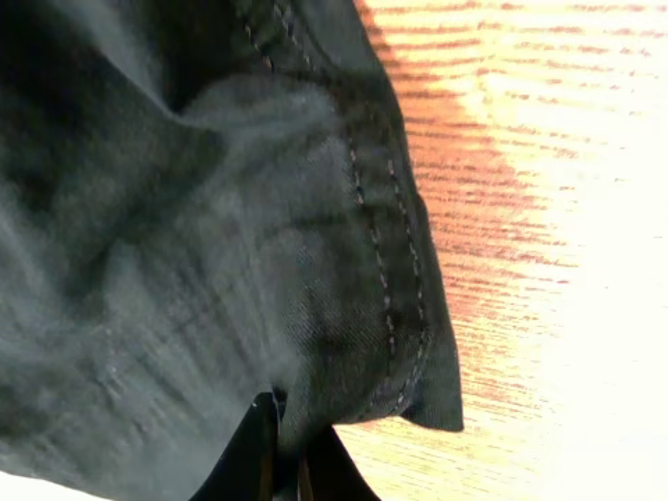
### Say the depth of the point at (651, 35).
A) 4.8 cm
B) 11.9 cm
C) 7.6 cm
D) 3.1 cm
C) 7.6 cm

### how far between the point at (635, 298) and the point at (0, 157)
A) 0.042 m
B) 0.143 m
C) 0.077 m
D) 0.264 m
B) 0.143 m

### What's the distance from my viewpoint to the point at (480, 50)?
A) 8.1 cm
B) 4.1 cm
A) 8.1 cm

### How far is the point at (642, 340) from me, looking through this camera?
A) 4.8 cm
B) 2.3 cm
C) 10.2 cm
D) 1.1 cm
C) 10.2 cm

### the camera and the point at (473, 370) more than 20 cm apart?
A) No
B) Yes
A) No

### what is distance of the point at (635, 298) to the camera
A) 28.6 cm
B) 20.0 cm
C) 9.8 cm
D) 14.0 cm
C) 9.8 cm

